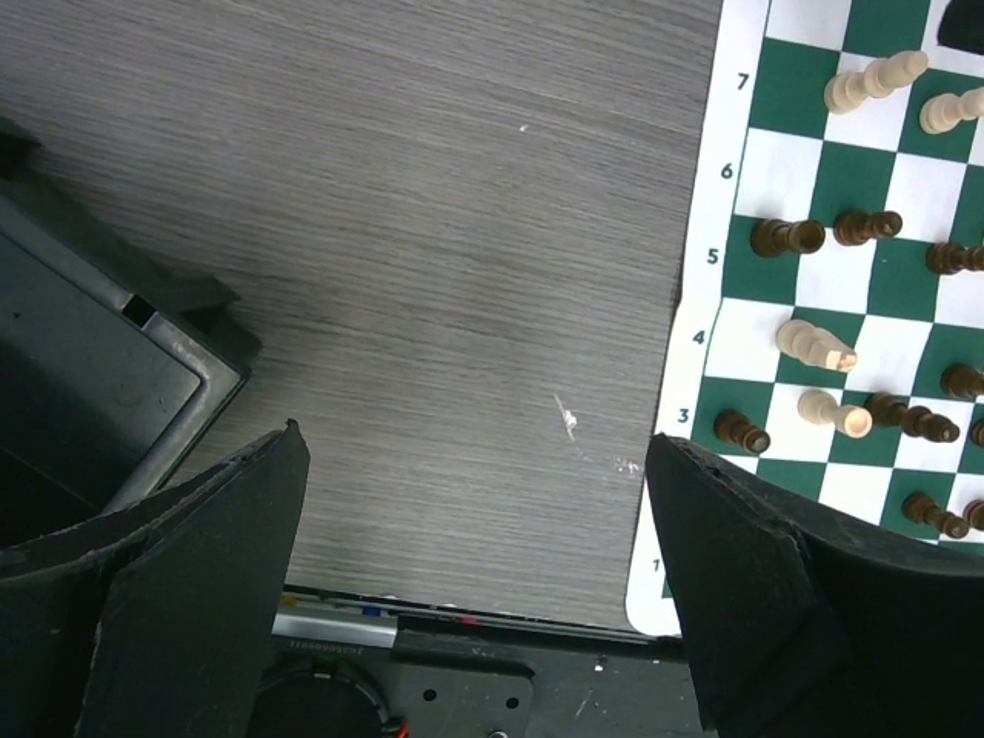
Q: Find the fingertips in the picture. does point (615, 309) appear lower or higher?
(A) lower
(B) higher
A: (B) higher
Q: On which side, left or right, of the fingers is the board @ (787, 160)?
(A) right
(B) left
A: (A) right
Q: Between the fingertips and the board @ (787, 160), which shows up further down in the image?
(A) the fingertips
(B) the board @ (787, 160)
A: (A) the fingertips
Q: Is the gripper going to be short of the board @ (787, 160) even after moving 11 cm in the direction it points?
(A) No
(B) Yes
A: (B) Yes
